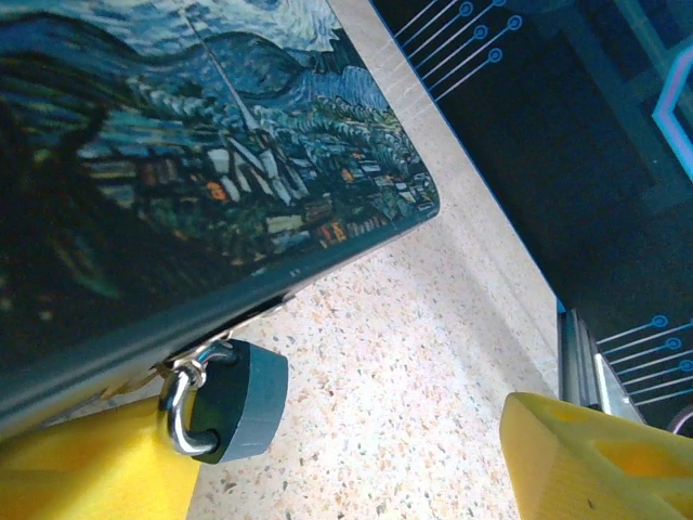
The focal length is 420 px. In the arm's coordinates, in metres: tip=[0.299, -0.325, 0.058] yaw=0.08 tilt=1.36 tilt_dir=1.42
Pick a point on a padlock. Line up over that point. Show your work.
Padlock: pixel (232, 399)
Where the gripper would land: (226, 464)
Gap right in the image ≈ -0.024 m
Gap up in the image ≈ -0.002 m
Image right, in the arm's axes = (cos(yaw), sin(yaw)) = (cos(0.08), sin(0.08)) = (0.997, 0.080)
Image up, in the arm's axes = (-sin(yaw), cos(yaw)) = (-0.080, 0.997)
Move = gap right × image right + gap up × image up = -0.024 × (0.997, 0.080) + (-0.002) × (-0.080, 0.997) = (-0.024, -0.004) m
New position = tip + move = (0.299, -0.325) + (-0.024, -0.004) = (0.275, -0.329) m
Distance to move = √((-0.024)² + (-0.004)²) = 0.024 m
Lined up already (within 0.02 m)? 0.024 ≥ 0.02, so no
